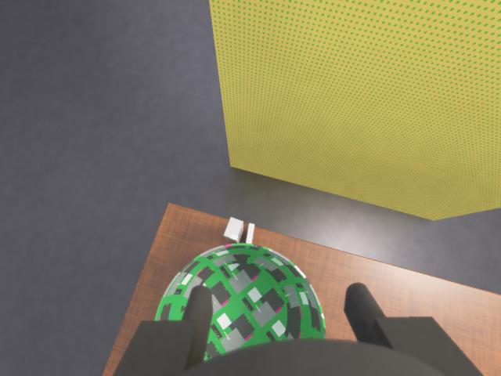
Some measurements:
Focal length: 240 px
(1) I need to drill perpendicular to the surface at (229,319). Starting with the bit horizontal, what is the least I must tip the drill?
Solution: About 90 deg
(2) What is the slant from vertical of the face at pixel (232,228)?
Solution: About 90 deg
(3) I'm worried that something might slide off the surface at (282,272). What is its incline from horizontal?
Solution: About 72 deg
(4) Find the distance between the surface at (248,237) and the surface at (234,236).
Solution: About 65mm
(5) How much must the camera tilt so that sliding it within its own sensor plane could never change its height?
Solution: About 17 deg
